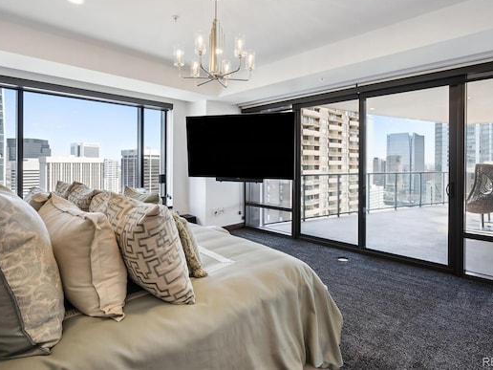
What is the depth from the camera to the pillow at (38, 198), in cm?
161.2
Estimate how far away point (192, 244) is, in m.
1.50
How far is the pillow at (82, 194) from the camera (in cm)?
176.9
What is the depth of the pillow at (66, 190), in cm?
203.5
